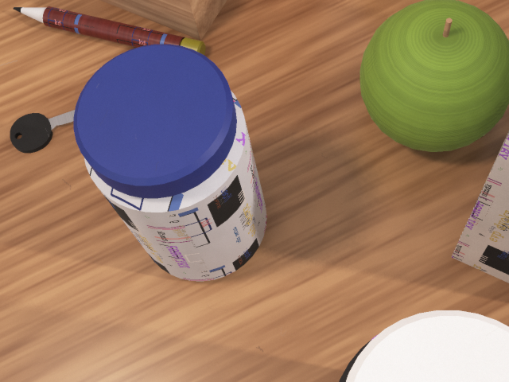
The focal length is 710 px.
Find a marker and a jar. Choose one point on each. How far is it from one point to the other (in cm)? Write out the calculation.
Marker: at (106, 29), depth ~ 39.5 cm
Jar: at (173, 159), depth ~ 24.1 cm
Offset across the image ~ 9.6 cm
Depth offset = 39.5 - 24.1 = 15.4 cm
Straight-line distance = sqrt(offset across the image**2 + depth offset**2) = sqrt(9.6**2 + 15.4**2) = 18.1 cm
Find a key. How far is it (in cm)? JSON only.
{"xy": [36, 130], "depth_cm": 38.3}
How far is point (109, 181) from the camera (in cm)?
24.8
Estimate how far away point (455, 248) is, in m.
0.322
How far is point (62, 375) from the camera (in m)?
0.331
